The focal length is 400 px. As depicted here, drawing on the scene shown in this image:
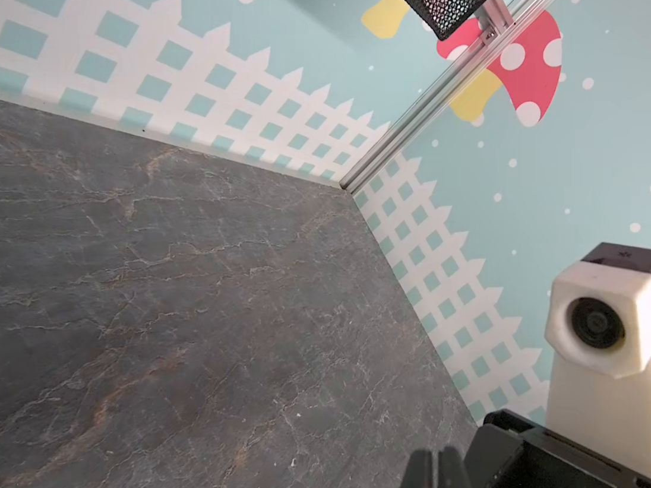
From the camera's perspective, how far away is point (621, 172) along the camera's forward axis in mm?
548

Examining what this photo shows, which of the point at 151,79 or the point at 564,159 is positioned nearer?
the point at 151,79

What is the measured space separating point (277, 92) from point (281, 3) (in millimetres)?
129

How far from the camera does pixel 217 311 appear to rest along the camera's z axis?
0.469 meters

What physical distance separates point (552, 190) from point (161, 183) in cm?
58.1

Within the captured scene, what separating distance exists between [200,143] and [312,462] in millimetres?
455

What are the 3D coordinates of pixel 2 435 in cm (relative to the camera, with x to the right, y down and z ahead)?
(-19.5, 11.3, 31.4)

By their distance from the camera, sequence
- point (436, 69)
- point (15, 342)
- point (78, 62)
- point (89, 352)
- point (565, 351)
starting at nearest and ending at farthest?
1. point (565, 351)
2. point (15, 342)
3. point (89, 352)
4. point (78, 62)
5. point (436, 69)

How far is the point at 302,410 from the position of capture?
1.493 feet

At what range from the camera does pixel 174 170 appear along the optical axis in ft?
1.835

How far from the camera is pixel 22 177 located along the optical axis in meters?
0.431

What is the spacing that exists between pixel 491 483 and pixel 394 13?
628 mm

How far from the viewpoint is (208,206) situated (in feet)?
1.831

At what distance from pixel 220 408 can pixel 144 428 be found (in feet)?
0.212

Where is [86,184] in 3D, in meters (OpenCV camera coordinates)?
(-0.223, -0.055, 0.466)

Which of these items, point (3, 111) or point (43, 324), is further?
point (3, 111)

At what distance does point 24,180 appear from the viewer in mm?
432

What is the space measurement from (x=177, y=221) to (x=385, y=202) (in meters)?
0.453

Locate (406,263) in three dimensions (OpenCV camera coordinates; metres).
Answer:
(0.172, 0.037, 0.812)

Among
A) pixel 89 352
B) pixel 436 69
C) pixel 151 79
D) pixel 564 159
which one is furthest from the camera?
pixel 436 69

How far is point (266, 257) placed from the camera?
569 mm

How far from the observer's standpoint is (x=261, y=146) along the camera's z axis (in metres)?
0.722

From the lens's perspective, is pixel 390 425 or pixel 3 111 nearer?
pixel 3 111
